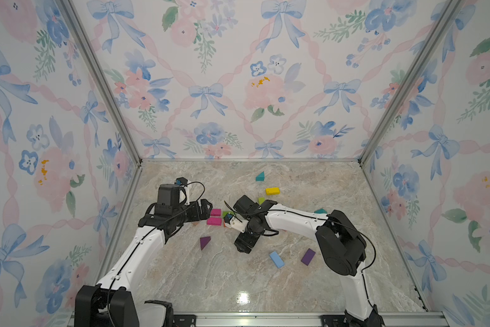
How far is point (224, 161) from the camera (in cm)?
124.2
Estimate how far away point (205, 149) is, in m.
1.216
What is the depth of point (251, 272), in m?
0.871
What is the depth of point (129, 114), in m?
1.057
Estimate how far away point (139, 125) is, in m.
1.108
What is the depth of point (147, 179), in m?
1.153
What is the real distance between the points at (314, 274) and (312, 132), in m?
0.647
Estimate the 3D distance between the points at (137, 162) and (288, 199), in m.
0.805
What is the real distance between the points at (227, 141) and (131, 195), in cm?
52.9
